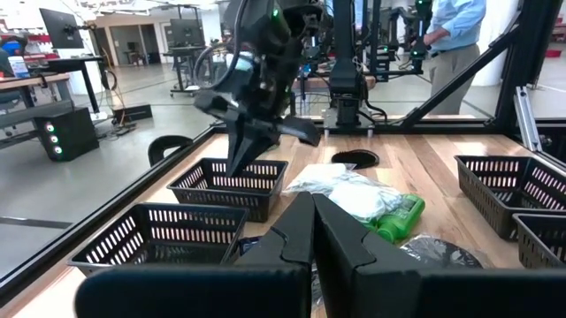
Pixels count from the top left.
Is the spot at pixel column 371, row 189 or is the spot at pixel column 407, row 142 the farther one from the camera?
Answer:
The spot at pixel column 407, row 142
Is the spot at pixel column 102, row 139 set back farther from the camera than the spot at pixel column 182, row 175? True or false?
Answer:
True
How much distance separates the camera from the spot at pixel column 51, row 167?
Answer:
115.7 inches
